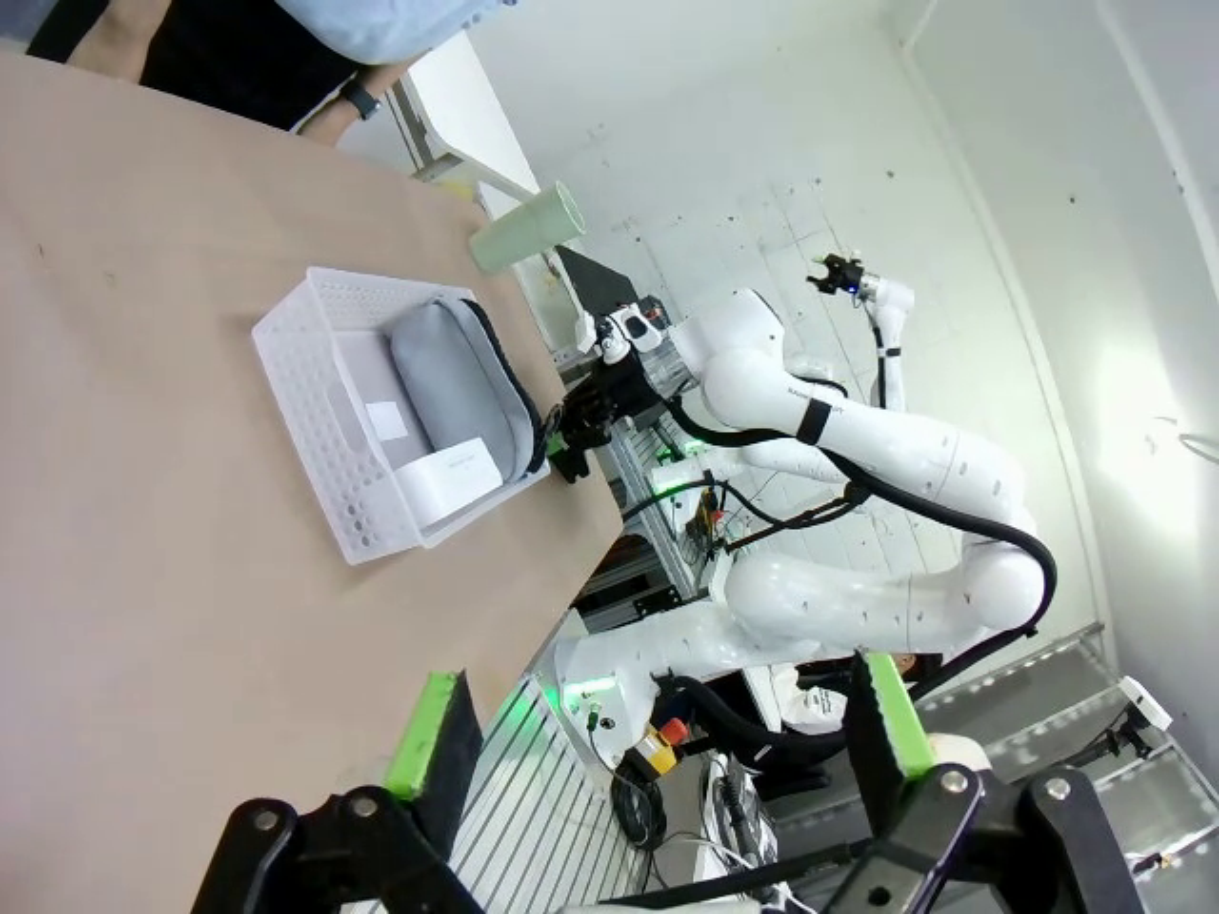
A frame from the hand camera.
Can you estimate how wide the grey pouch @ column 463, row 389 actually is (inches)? 3.9 inches
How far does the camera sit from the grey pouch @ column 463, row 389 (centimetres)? 64.0 centimetres
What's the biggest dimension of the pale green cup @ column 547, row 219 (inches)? 6.5 inches
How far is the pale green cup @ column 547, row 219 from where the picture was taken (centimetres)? 95.3 centimetres
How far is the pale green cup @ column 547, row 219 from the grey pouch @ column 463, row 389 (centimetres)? 42.5 centimetres
